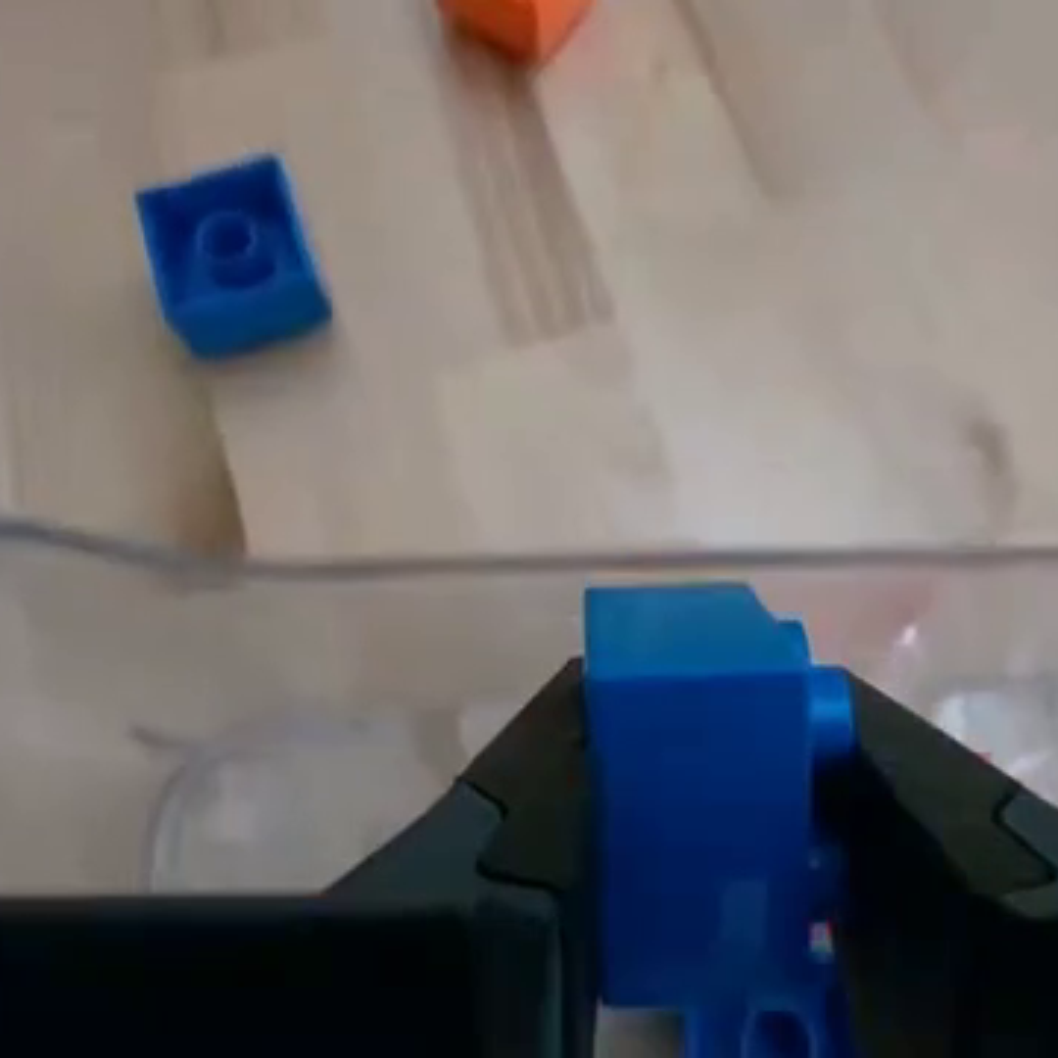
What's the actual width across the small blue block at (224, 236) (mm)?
About 32 mm
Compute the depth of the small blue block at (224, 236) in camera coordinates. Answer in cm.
About 20.7 cm
